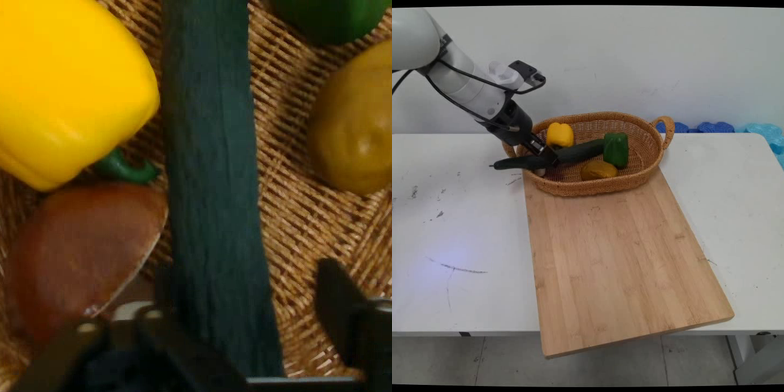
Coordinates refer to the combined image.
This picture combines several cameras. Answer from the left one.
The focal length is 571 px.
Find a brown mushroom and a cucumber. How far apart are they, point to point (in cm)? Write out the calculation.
Brown mushroom: at (78, 261), depth ≈ 20.6 cm
Cucumber: at (215, 176), depth ≈ 21.9 cm
Gap in the image plane ≈ 6.0 cm
Depth gap = 21.9 - 20.6 = 1.3 cm
Total distance = √(gap in the image plane² + depth gap²) = √(6.0² + 1.3²) = 6.1 cm
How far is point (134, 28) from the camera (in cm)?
29.6
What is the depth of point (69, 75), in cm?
21.1
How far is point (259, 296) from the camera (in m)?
0.201
